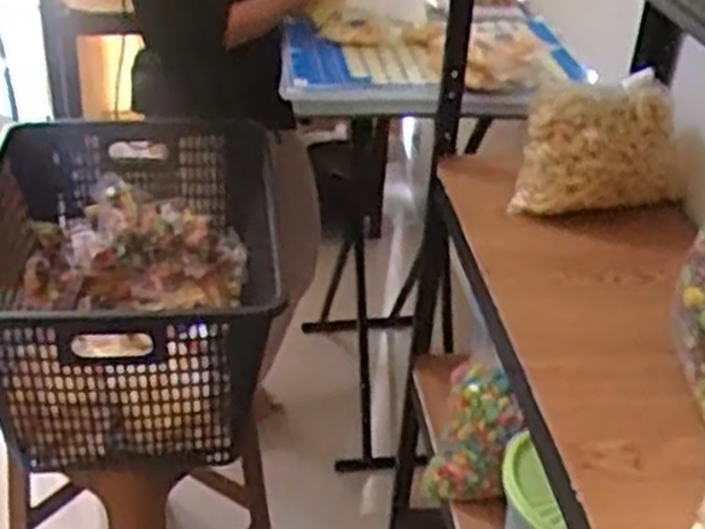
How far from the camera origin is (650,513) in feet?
2.66

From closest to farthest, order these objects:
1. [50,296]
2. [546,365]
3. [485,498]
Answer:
[546,365] → [485,498] → [50,296]

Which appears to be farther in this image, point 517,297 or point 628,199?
point 628,199

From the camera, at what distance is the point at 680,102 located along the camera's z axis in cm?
126.6

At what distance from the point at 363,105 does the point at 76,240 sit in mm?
498

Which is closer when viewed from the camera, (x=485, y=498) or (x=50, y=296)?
(x=485, y=498)

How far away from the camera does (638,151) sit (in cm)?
120.1

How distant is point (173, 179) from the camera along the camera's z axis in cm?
155.5

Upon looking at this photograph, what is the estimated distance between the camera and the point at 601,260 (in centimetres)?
116.7

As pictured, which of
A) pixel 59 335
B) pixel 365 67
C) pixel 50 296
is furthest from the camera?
pixel 365 67

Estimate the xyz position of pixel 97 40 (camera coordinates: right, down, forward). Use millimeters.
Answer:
(-604, -530, 2211)

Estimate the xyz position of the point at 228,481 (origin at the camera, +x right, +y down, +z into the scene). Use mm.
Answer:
(-217, 381, 1651)

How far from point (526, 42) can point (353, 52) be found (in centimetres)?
29.8

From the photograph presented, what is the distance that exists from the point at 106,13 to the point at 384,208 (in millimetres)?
953

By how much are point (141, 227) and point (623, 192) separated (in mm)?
715

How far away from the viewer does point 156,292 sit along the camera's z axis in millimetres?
1458

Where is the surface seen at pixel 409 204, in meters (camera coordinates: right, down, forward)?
(0.166, -0.174, 2.749)

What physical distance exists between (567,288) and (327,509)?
98.2cm

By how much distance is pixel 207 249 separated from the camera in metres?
1.50

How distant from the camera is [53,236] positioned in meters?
1.46

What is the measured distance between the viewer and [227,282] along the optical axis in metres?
1.50

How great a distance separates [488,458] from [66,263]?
0.71m
